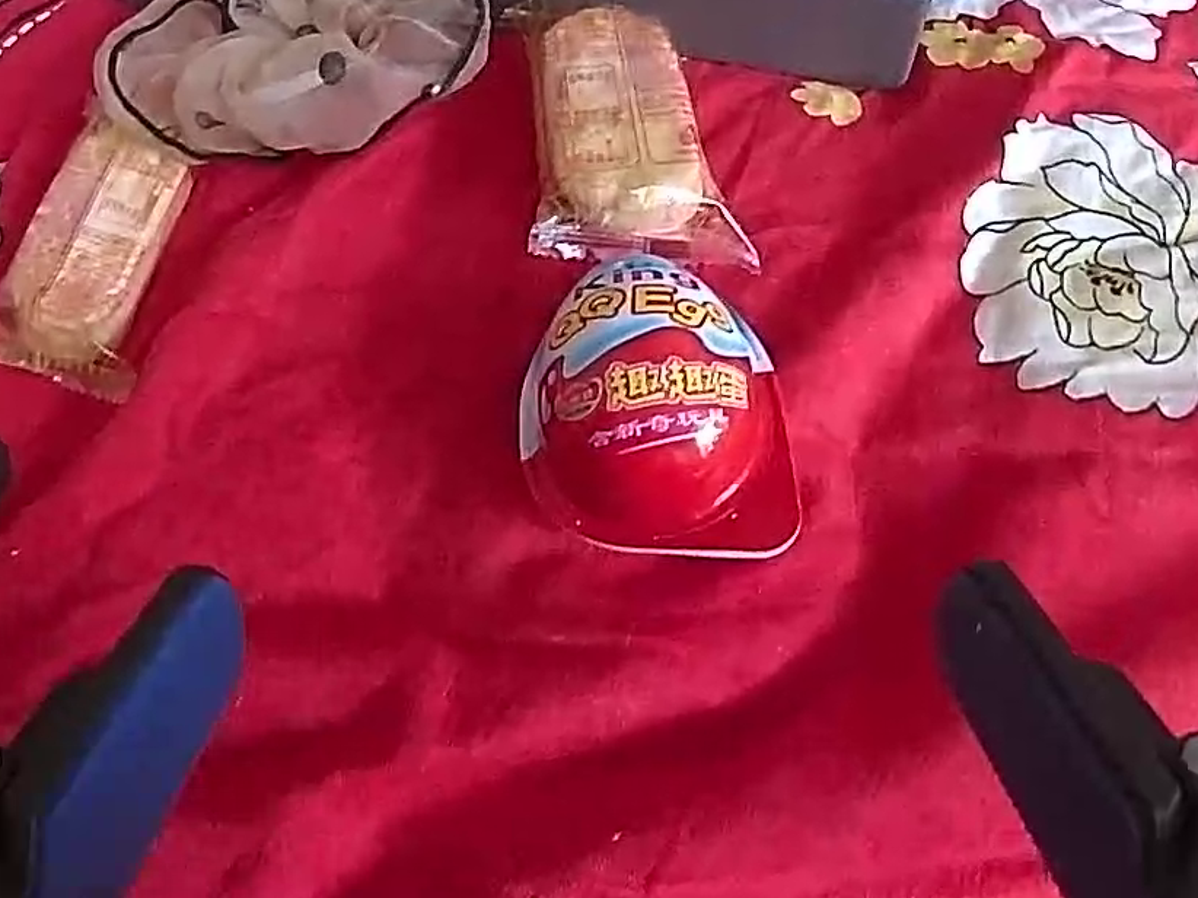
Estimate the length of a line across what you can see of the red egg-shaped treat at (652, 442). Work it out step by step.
Real size ~ 6.1 cm
Edges: (614, 259), (677, 556)
Size in pixels = sqrt((677 - 614)**2 + (556 - 259)**2) = 304 px
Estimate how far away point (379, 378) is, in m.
0.21
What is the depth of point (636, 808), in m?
0.15
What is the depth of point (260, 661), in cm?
16.6
